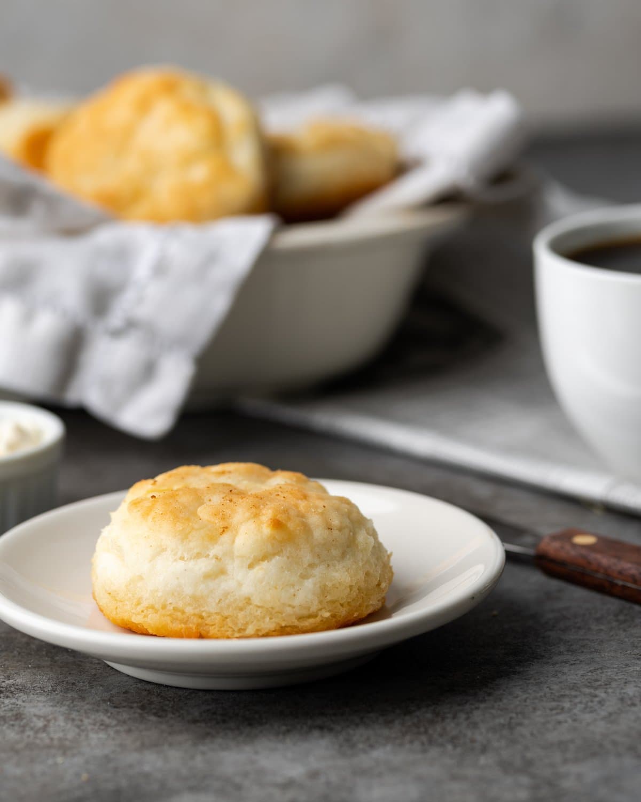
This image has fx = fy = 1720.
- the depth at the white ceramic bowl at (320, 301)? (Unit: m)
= 0.653
